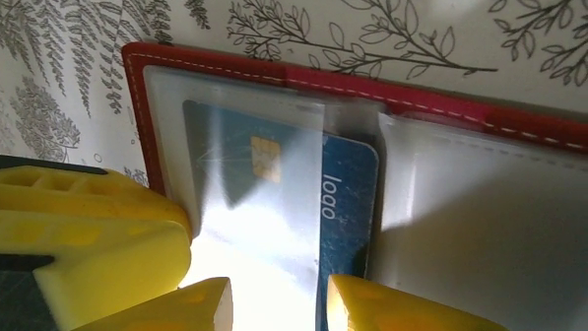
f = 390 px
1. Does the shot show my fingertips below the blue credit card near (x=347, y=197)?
Yes.
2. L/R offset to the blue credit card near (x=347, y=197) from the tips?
1.5 cm to the right.
